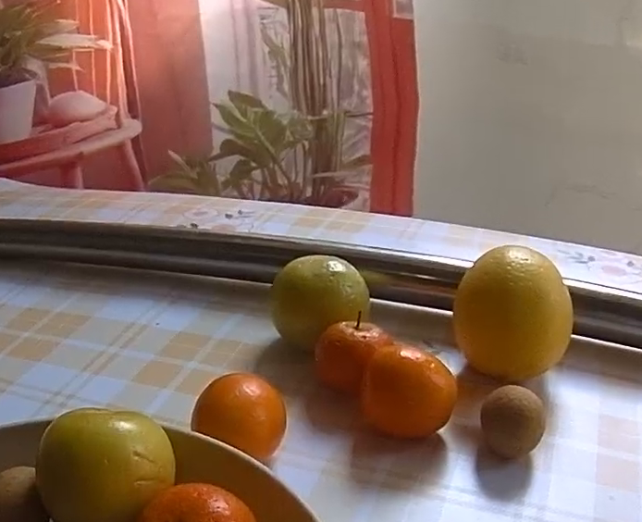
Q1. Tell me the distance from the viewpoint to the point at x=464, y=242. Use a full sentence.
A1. The point at x=464, y=242 is at a depth of 0.475 m.

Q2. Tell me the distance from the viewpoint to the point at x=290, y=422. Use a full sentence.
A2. The point at x=290, y=422 is at a depth of 0.287 m.

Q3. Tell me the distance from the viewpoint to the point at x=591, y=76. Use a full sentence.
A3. The point at x=591, y=76 is at a depth of 1.303 m.

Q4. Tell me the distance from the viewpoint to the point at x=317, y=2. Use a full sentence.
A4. The point at x=317, y=2 is at a depth of 1.096 m.

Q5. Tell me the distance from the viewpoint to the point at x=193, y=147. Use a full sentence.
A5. The point at x=193, y=147 is at a depth of 1.094 m.

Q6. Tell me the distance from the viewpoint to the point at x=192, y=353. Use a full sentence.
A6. The point at x=192, y=353 is at a depth of 0.338 m.

